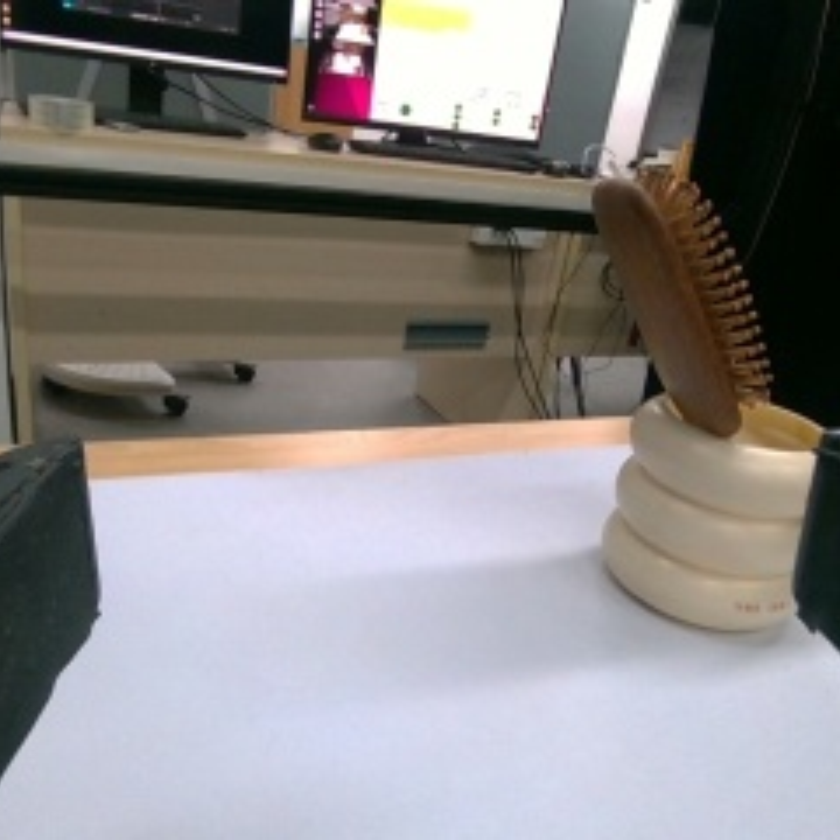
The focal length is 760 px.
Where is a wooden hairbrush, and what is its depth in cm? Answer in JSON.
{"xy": [663, 232], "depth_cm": 31.2}
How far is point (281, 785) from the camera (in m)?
0.265
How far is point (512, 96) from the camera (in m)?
1.860
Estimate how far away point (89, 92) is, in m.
2.003
